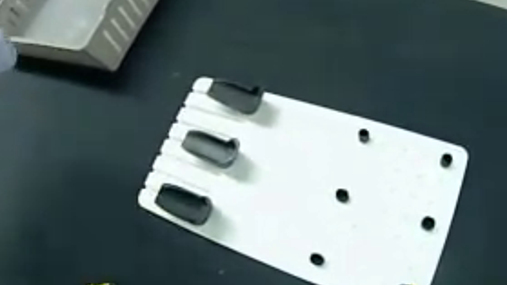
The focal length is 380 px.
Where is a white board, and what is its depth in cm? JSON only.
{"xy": [378, 222], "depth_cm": 31.8}
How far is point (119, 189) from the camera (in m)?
0.42
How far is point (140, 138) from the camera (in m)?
0.43
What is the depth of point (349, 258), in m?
0.31
